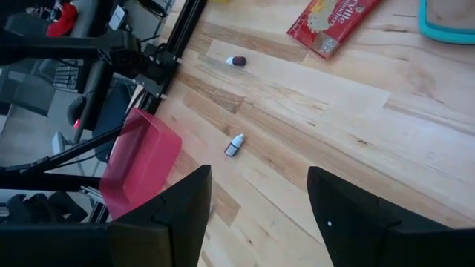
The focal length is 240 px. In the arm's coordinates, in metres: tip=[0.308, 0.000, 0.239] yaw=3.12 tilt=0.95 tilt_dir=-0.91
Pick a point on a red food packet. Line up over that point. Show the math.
Red food packet: pixel (330, 18)
Spot straight below the gripper: (385, 200)
Gap right in the picture ≈ -0.024 m
Gap up in the picture ≈ 0.276 m
Picture right, in the arm's axes = (cos(yaw), sin(yaw)) = (cos(3.12), sin(3.12)) = (-1.000, 0.022)
Picture up, in the arm's axes = (-sin(yaw), cos(yaw)) = (-0.022, -1.000)
Move = gap right · picture right + gap up · picture up = -0.024 · (-1.000, 0.022) + 0.276 · (-0.022, -1.000) = (0.018, -0.277) m
Target = tip + move = (0.308, 0.000) + (0.018, -0.277) = (0.326, -0.277) m
Distance to move = √(0.018² + (-0.277)²) = 0.278 m
Lined up before the move (within 0.02 m)? 0.278 ≥ 0.02, so no
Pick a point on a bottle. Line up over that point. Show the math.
Bottle: pixel (236, 143)
Spot straight below the gripper: (385, 200)
Gap right in the picture ≈ -0.219 m
Gap up in the picture ≈ 0.108 m
Picture right, in the arm's axes = (cos(yaw), sin(yaw)) = (cos(3.12), sin(3.12)) = (-1.000, 0.022)
Picture up, in the arm's axes = (-sin(yaw), cos(yaw)) = (-0.022, -1.000)
Move = gap right · picture right + gap up · picture up = -0.219 · (-1.000, 0.022) + 0.108 · (-0.022, -1.000) = (0.217, -0.113) m
Target = tip + move = (0.308, 0.000) + (0.217, -0.113) = (0.525, -0.113) m
Distance to move = √(0.217² + (-0.113)²) = 0.245 m
Lined up before the move (within 0.02 m)? 0.245 ≥ 0.02, so no
